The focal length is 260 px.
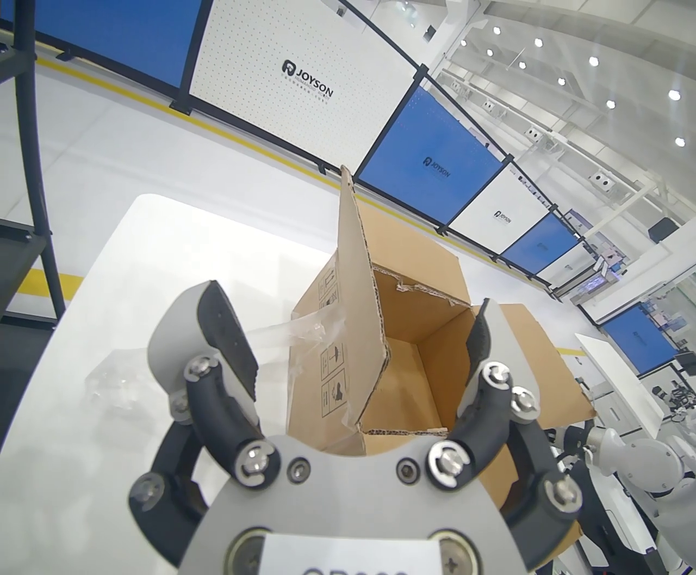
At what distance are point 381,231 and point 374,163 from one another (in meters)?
2.375

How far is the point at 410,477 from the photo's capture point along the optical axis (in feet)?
0.218

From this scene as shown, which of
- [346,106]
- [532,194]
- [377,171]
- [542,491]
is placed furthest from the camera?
[532,194]

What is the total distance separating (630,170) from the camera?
5.428m

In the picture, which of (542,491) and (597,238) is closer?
(542,491)

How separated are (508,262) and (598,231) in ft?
11.315

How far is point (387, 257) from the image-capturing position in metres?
0.412

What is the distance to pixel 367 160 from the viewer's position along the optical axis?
2.487m

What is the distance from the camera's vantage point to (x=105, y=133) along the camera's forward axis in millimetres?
1311

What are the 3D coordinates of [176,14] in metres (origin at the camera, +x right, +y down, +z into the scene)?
(-1.126, -1.728, 1.467)

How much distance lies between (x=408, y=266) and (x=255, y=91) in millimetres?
2227

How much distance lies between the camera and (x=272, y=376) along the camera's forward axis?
0.372 meters

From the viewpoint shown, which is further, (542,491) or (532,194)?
(532,194)

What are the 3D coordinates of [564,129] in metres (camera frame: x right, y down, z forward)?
(5.200, -3.929, 6.023)

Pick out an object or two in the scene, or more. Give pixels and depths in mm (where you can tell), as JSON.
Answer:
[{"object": "box", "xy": [412, 306], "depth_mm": 470}, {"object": "clear tape strip", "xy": [303, 331]}]

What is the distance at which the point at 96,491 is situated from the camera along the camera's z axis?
0.208 metres

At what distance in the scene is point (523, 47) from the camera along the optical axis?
18.331 feet

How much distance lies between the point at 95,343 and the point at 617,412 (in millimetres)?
3496
